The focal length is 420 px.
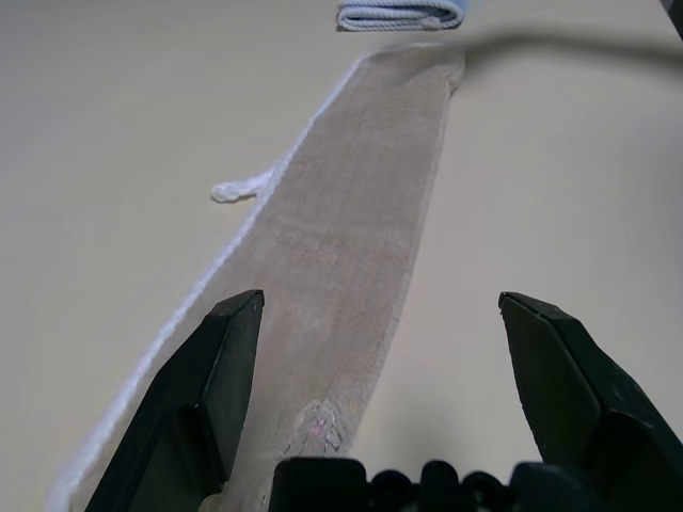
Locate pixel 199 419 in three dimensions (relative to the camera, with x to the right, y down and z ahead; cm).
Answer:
(-2.6, 2.9, 7.3)

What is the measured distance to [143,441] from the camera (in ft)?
0.218

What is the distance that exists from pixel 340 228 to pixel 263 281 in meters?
0.055

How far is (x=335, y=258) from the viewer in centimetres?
22.4

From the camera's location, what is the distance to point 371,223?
243mm

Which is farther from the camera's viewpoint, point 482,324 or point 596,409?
point 482,324

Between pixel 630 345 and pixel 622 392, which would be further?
pixel 630 345

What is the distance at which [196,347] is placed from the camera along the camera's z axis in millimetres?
87

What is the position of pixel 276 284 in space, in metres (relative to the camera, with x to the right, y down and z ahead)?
(-0.034, 0.013, 0.214)

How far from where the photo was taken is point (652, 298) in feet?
0.687

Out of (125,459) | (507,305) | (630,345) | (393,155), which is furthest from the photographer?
(393,155)

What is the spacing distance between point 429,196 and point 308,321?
0.378 ft

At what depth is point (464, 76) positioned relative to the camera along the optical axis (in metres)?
0.366

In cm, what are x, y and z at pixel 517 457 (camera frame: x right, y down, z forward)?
(6.8, 7.8, 16.2)

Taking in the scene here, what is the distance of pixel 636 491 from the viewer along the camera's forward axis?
0.068 metres

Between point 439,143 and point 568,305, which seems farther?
point 439,143

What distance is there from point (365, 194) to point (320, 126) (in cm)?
8.5

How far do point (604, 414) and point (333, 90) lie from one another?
32.8 centimetres

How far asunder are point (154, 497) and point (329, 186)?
0.219m

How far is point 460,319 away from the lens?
0.676ft

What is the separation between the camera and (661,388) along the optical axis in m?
0.178

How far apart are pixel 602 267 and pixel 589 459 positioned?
17.9 cm

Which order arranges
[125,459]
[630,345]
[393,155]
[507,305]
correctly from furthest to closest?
[393,155]
[630,345]
[507,305]
[125,459]
